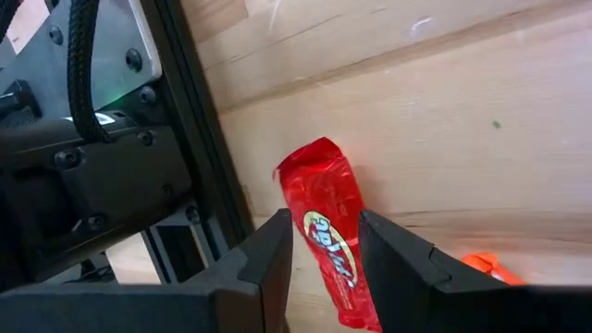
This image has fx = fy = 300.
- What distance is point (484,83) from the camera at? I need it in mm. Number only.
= 90
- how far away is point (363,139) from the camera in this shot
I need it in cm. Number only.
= 11.4
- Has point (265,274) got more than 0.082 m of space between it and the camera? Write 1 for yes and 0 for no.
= 0
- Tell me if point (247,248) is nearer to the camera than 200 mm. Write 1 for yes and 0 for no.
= 1
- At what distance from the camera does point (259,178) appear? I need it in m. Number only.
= 0.146
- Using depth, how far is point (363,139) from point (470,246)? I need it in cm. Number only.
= 5.5
